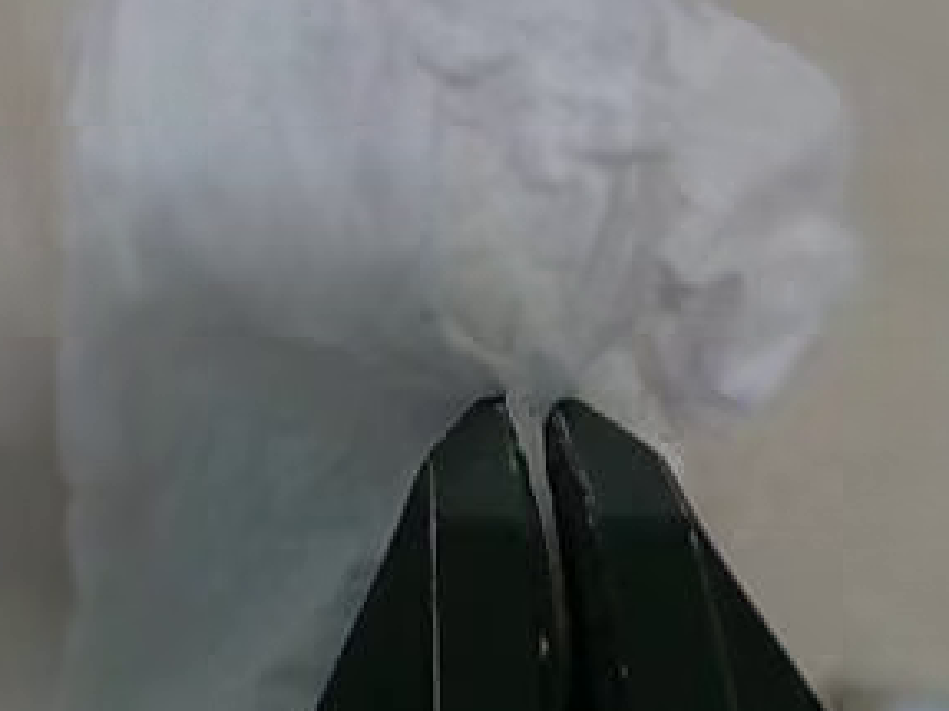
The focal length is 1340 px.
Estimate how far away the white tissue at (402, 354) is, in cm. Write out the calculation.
True span ≈ 6.6 cm
Endpoints: (64, 346), (791, 364)
Span in the image = √((791 - 64)² + (364 - 346)²) = 727 px
Distance = focal length × true span / span in the image = 1340 × 6.6 / 727 = 12.2 cm
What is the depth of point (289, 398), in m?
0.113
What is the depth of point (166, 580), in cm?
11.5
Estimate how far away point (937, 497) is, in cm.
13.2
